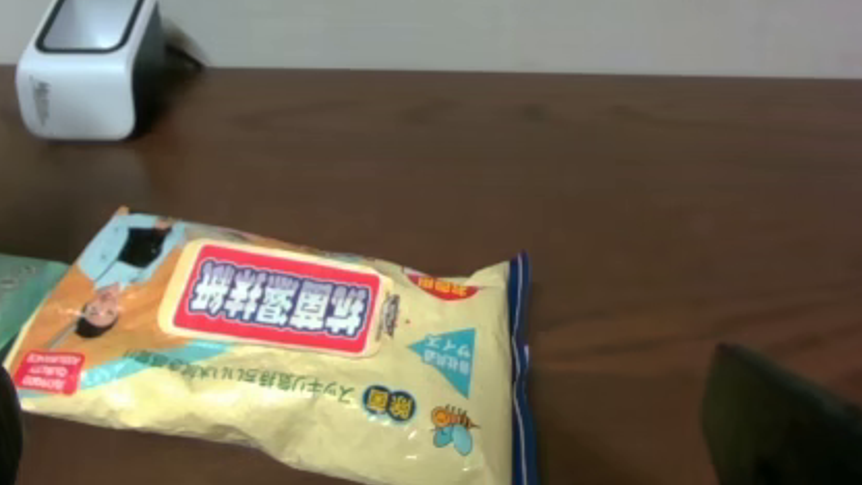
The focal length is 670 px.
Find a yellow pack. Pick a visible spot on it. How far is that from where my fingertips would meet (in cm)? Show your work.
Where the fingertips would meet: at (342, 418), depth ~ 9.5 cm
Yellow pack: at (214, 332), depth ~ 27.1 cm
Forward = object depth - fingertip depth = 27.1 - 9.5 = 17.6 cm
Right of the fingertips ~ -5.2 cm
Down from the fingertips ~ 3.0 cm
Distance = sqrt(forward**2 + right**2 + down**2) = sqrt(17.6**2 + (-5.2)**2 + 3.0**2) = 18.6 cm
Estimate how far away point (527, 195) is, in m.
0.423
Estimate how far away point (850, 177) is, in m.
0.431
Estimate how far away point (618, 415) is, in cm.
28.2
